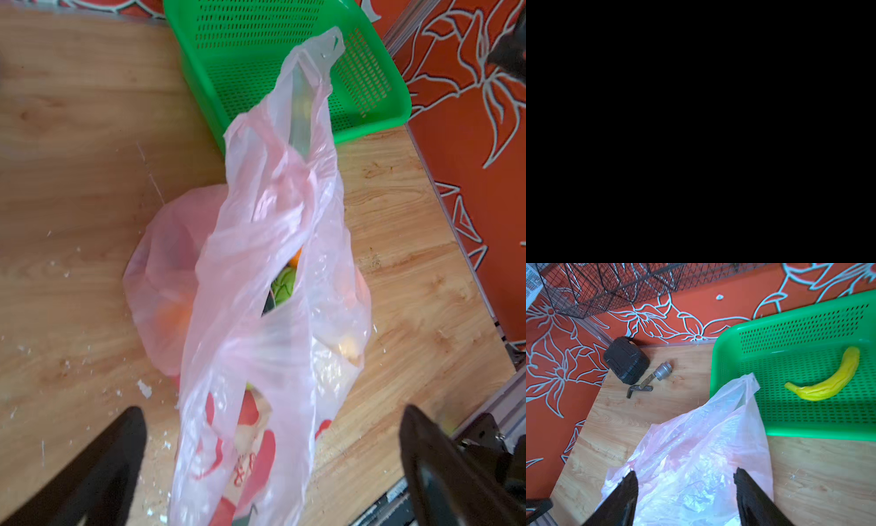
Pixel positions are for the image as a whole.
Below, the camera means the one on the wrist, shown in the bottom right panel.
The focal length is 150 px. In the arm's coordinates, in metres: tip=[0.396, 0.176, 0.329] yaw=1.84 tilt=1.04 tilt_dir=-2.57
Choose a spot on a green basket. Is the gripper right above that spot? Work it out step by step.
Green basket: pixel (801, 332)
Spot straight below the gripper: (747, 477)
Error right in the image ≈ 0.187 m
Error up in the image ≈ 0.287 m
Image right, in the arm's axes = (cos(yaw), sin(yaw)) = (cos(1.84), sin(1.84)) = (-0.266, 0.964)
Image up, in the arm's axes = (-sin(yaw), cos(yaw)) = (-0.964, -0.266)
Move = error right · image right + error up · image up = 0.187 · (-0.266, 0.964) + 0.287 · (-0.964, -0.266) = (-0.326, 0.104) m
Target = tip + move = (0.396, 0.176) + (-0.326, 0.104) = (0.070, 0.280) m
Distance to move = √((-0.326)² + 0.104²) = 0.342 m
Lined up (within 0.02 m)? 0.342 ≥ 0.02, so no
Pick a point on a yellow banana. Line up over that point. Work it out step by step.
Yellow banana: pixel (824, 383)
Spot straight below the gripper: (747, 477)
Error right in the image ≈ 0.189 m
Error up in the image ≈ 0.160 m
Image right, in the arm's axes = (cos(yaw), sin(yaw)) = (cos(1.84), sin(1.84)) = (-0.266, 0.964)
Image up, in the arm's axes = (-sin(yaw), cos(yaw)) = (-0.964, -0.266)
Move = error right · image right + error up · image up = 0.189 · (-0.266, 0.964) + 0.160 · (-0.964, -0.266) = (-0.205, 0.140) m
Target = tip + move = (0.396, 0.176) + (-0.205, 0.140) = (0.191, 0.316) m
Distance to move = √((-0.205)² + 0.140²) = 0.248 m
Lined up to begin with (within 0.02 m)? 0.248 ≥ 0.02, so no
